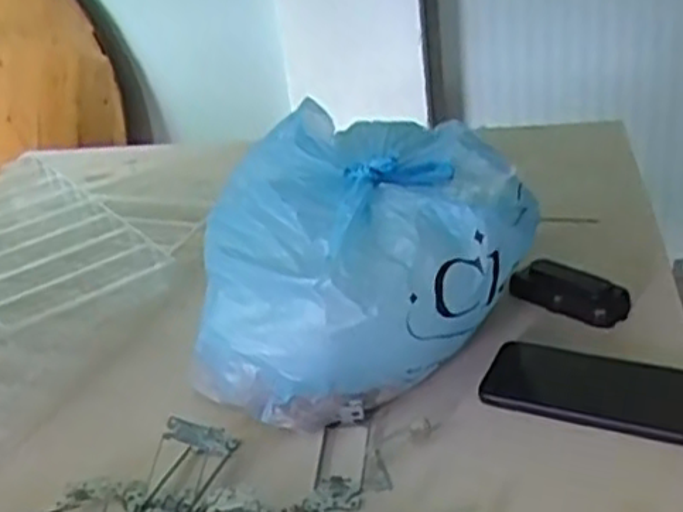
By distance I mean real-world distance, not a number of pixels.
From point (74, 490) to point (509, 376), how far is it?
0.347m

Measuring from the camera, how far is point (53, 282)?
87.3cm

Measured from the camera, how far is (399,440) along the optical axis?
0.624 m

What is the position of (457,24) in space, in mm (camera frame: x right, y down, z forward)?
(320, -638, 2305)

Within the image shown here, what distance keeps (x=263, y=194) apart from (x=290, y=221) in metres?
0.041

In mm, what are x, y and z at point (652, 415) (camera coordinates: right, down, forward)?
(234, 120, 626)

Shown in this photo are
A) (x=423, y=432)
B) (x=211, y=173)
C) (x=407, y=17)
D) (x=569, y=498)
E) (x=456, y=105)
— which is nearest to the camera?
(x=569, y=498)

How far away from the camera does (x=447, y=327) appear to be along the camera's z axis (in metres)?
0.625

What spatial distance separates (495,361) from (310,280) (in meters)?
0.191

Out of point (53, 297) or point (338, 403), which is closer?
point (338, 403)

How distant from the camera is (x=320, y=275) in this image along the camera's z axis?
0.615 meters

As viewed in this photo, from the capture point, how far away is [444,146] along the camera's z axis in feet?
2.375

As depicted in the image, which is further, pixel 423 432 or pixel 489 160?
pixel 489 160

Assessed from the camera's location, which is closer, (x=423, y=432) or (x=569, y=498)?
(x=569, y=498)

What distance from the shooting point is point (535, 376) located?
69.2 cm

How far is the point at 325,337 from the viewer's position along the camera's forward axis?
61.1cm

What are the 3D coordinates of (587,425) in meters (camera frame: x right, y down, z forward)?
(0.185, 0.127, 0.626)

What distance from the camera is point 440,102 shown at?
228.2cm

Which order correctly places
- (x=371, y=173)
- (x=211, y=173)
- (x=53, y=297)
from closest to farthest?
(x=371, y=173) → (x=53, y=297) → (x=211, y=173)

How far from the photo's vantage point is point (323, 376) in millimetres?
634

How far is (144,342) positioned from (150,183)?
1.532 ft

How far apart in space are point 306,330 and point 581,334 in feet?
0.853

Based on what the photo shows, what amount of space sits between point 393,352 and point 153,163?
0.701 metres
